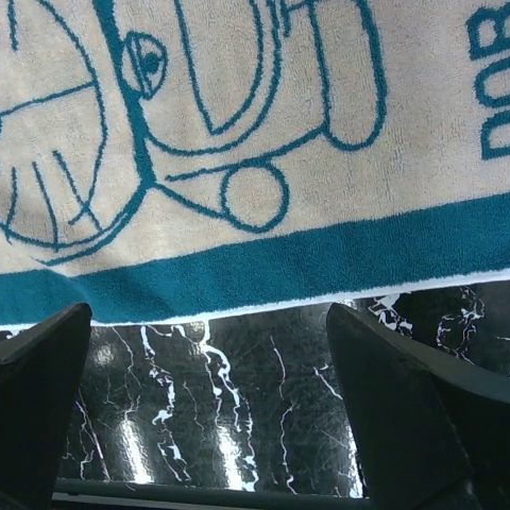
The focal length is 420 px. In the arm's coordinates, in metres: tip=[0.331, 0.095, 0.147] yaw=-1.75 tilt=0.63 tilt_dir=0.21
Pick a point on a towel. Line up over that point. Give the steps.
Towel: at (159, 159)
Where the gripper would land: (263, 232)
Error right in the picture ≈ -0.069 m
Error up in the picture ≈ 0.045 m
Picture right, in the arm's axes = (cos(yaw), sin(yaw)) = (cos(-1.75), sin(-1.75)) = (-0.178, -0.984)
Picture up, in the arm's axes = (-sin(yaw), cos(yaw)) = (0.984, -0.178)
Move = error right × picture right + error up × picture up = -0.069 × (-0.178, -0.984) + 0.045 × (0.984, -0.178) = (0.057, 0.060) m
New position = tip + move = (0.331, 0.095) + (0.057, 0.060) = (0.388, 0.155) m
Length of the move = √(0.057² + 0.060²) = 0.083 m
Already lined up (within 0.02 m)? 0.083 ≥ 0.02, so no
